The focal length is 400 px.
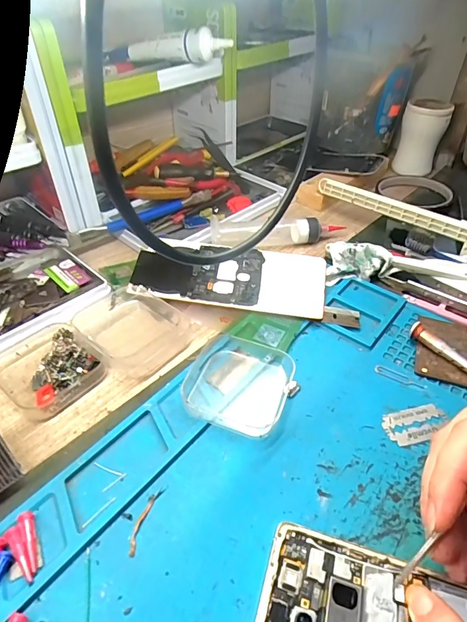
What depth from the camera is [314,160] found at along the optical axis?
53.2 centimetres

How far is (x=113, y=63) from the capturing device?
41.4 centimetres

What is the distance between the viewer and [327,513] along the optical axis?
209 millimetres

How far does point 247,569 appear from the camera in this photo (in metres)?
0.19

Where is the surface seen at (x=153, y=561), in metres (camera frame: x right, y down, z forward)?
(-0.038, 0.119, 0.192)

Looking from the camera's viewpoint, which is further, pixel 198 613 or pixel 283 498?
pixel 283 498

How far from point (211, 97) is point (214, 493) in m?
0.42

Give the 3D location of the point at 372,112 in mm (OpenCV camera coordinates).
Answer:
(169, -240, 486)

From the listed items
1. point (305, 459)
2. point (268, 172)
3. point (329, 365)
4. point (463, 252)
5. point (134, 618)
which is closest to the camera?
point (134, 618)

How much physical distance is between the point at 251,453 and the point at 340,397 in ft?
0.23

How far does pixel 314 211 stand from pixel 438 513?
13.65 inches

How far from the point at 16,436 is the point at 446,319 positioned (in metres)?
0.31

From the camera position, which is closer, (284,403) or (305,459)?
(305,459)

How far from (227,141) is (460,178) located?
28.8cm

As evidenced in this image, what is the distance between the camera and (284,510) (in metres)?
0.21

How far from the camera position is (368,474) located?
8.84 inches

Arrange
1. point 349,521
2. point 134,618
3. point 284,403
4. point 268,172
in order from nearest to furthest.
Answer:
1. point 134,618
2. point 349,521
3. point 284,403
4. point 268,172

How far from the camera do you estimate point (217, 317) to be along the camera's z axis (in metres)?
0.31

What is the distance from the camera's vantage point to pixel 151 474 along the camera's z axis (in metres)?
0.22

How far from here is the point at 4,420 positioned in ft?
0.83

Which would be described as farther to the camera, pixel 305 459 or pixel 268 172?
pixel 268 172

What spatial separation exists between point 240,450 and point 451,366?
0.16 meters

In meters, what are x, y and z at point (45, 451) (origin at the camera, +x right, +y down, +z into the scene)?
(-0.111, 0.083, 0.238)
